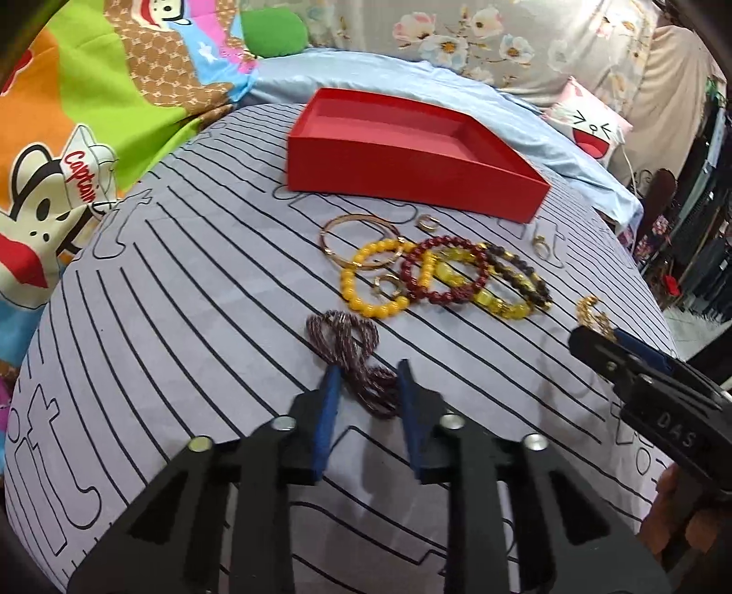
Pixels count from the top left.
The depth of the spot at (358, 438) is 11 centimeters.
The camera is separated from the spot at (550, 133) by 66 centimeters.
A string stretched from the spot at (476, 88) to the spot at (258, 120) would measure 99 centimeters.
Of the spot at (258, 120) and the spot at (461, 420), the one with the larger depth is the spot at (258, 120).
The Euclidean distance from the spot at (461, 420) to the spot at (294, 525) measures 8 centimeters.
